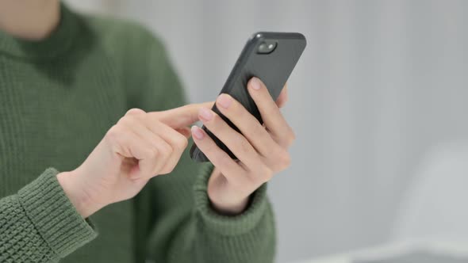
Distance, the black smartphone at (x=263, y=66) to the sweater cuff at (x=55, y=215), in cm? About 22.9 cm apart.
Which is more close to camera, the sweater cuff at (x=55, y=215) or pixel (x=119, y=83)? The sweater cuff at (x=55, y=215).
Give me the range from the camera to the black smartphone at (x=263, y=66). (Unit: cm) Around 68.5 cm.
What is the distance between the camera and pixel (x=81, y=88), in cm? The camera is 89.8 cm from pixel (x=81, y=88).
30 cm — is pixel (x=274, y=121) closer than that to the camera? no
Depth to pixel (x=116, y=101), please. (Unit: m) I'd say 0.920 m.
